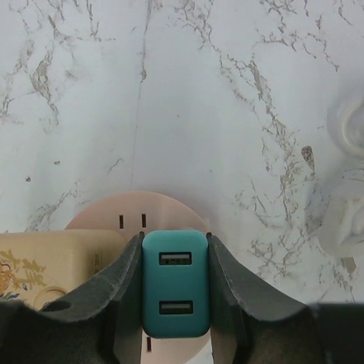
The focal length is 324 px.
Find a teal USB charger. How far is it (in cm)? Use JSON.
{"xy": [176, 285], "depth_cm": 11.7}
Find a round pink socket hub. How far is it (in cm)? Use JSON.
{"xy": [138, 210], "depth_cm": 17.7}
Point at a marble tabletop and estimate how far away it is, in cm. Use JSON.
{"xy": [42, 99], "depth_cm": 22.3}
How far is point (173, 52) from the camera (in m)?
0.22
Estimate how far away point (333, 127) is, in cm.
20.5
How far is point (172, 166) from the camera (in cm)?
21.0
